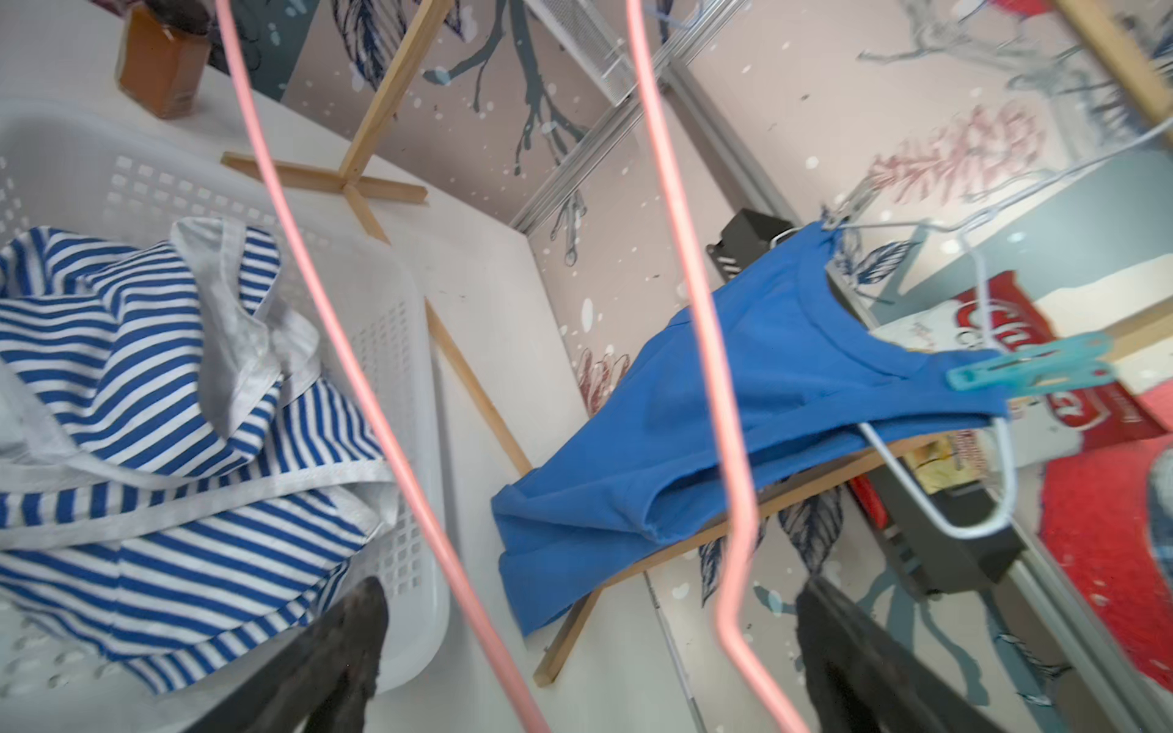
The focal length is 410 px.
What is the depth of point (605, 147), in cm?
83.4
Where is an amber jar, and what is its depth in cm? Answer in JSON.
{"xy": [165, 34], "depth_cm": 37.4}
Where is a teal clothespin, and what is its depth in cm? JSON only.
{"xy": [1060, 364], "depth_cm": 18.9}
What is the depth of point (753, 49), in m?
0.67
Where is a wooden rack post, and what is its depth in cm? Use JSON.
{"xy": [344, 181], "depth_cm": 54.0}
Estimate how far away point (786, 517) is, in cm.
57.6
